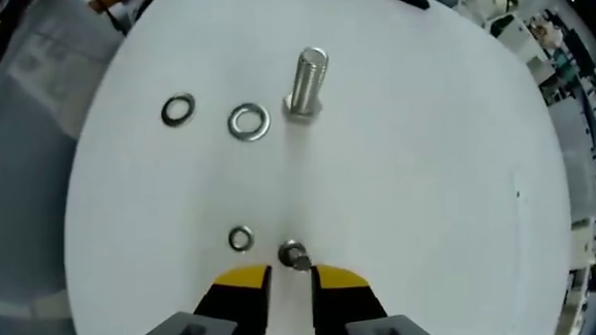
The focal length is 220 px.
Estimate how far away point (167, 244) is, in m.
0.148
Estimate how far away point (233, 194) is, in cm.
16.3
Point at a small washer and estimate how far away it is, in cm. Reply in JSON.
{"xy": [242, 239], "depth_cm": 15.4}
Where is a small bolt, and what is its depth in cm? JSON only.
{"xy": [293, 252], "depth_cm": 15.2}
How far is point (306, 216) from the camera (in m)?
0.162
